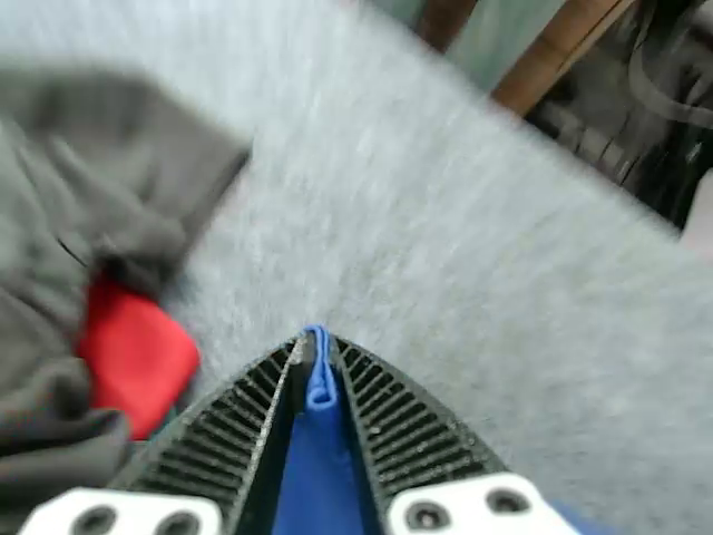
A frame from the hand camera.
3D dist pixel 95,166 to pixel 608,161	132 cm.
lens-to-pixel 696,344 distance	30 cm.
closest between pixel 57,161 and pixel 449,280	Pixel 57,161.
far object pixel 95,166 vs pixel 603,198	Pixel 603,198.
